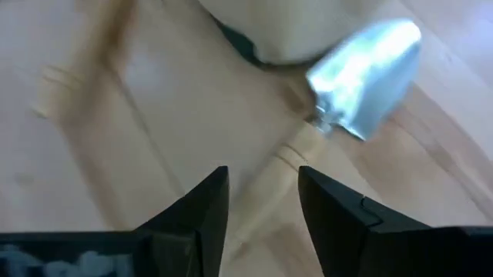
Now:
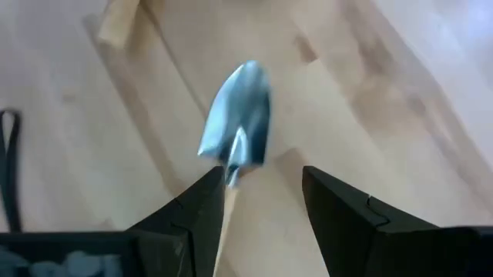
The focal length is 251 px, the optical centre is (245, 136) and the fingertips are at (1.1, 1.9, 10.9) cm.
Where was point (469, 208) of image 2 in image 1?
out of view
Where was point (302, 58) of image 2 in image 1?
[288, 108]
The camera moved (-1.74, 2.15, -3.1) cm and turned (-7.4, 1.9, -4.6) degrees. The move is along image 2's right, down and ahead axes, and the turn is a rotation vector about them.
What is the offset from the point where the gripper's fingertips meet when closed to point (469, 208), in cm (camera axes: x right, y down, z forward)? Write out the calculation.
In image 1: out of view, so can't triangulate
Depth by eye ≈ 15.9 cm
Right of the camera ≈ 14.4 cm
Down from the camera ≈ 4.6 cm
Offset = (right, down, depth) - fingertips = (14.4, 4.6, 15.9) - (1.1, 1.9, 10.9) = (13.3, 2.7, 5.0) cm
Between the fingers? no
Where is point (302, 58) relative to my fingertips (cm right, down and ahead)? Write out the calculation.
In image 1: (288, 108)
Lens distortion: small
Without the rotation = (288, 108) rotated by (7.4, -1.9, 4.6) degrees = (284, 78)
Shift in y = 78 - 58 = 20 px
Pixels from centre = 78 - 136 = -58 px
Depth = (focal length × move down - pixels from centre × move ahead) / shift = (251 × 2.15 - (-58) × (-3.1)) / 20 = (539.65 - 179.8) / 20 = 359.85 / 20 = 18.0 cm
Right of the camera = (x - centre x) × depth / focal length = (302 - 245) × 18.0 / 251 = 4.1 cm
Down from the camera = (y - centre y) × depth / focal length = (58 - 136) × 18.0 / 251 = -5.6 cm
Offset = (right, down, depth) - fingertips = (4.1, -5.6, 18.0) - (1.1, 1.9, 10.9) = (3.0, -7.5, 7.1) cm
Between the fingers? no
